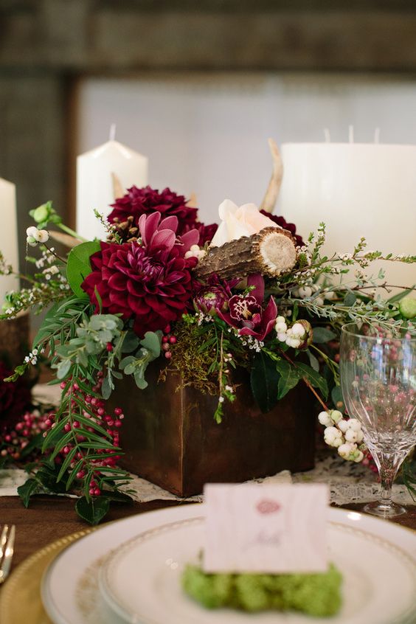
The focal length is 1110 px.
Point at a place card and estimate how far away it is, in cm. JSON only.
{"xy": [266, 527], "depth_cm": 73.0}
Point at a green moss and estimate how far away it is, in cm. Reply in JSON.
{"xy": [266, 590], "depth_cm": 71.7}
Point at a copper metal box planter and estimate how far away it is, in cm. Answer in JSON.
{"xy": [208, 445], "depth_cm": 100.3}
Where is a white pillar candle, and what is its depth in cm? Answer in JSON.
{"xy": [103, 183], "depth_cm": 131.5}
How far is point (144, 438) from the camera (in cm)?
104.1
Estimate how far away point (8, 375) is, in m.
1.102
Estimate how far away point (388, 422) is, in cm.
92.1
